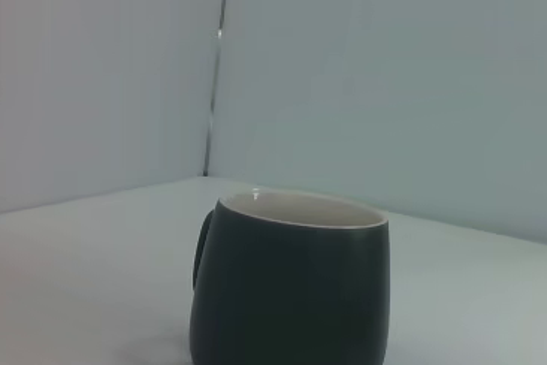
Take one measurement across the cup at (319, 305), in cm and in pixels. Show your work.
Real size: about 9.0 cm
Opposite edges: (195, 298), (387, 310)
Size in the image = sqrt((387 - 195)^2 + (310 - 298)^2) = 192 px
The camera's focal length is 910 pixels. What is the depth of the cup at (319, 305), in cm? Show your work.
Distance = focal length * real size / size in the image = 910 * 9.0 / 192 = 42.7 cm
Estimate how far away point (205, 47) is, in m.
0.973
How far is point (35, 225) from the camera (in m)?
0.694
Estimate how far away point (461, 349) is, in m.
0.524
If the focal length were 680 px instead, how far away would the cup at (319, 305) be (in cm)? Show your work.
Distance = focal length * real size / size in the image = 680 * 9.0 / 192 = 31.9 cm
